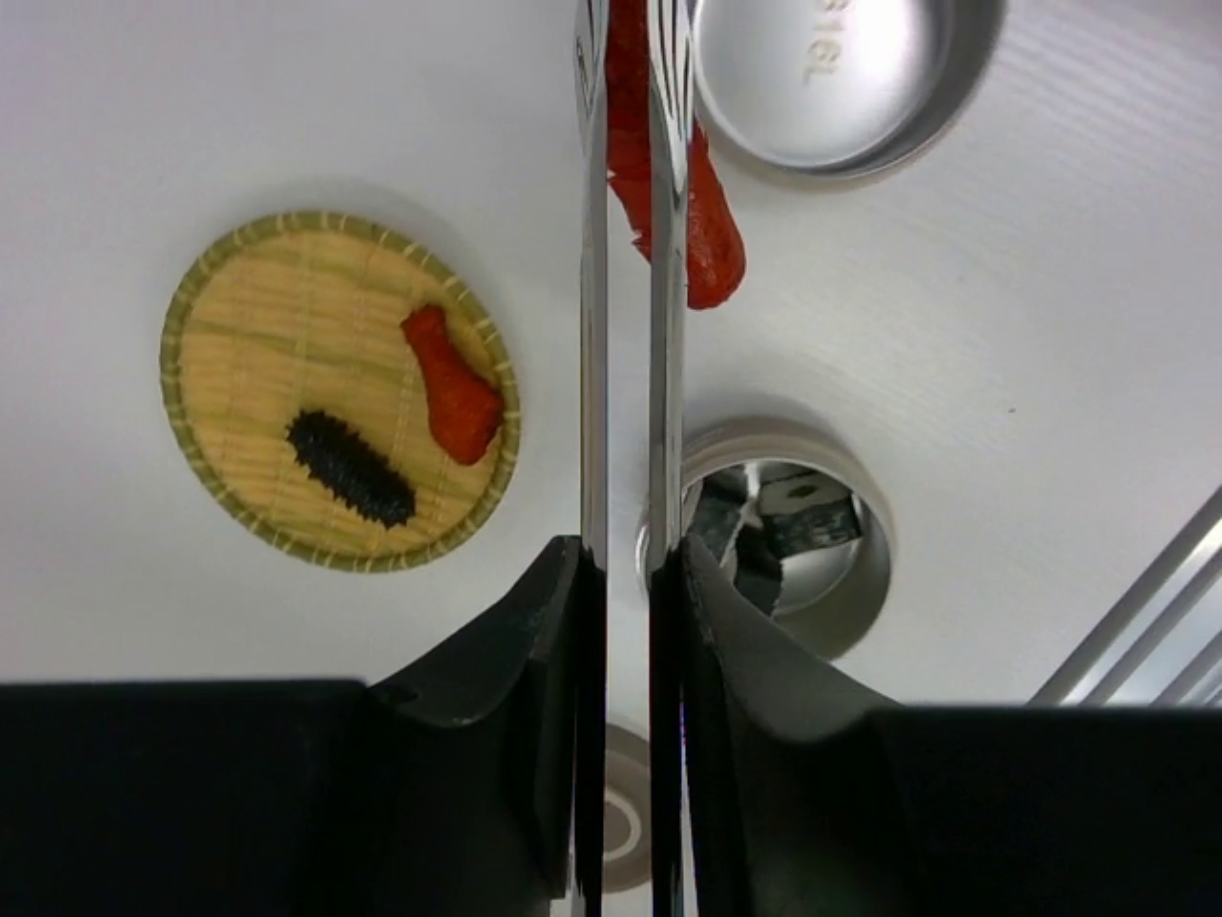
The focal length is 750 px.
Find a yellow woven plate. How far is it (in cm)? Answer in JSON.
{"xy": [249, 363], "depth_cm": 36.3}
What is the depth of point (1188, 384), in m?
0.329
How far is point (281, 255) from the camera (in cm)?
33.8
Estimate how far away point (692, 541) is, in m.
0.139
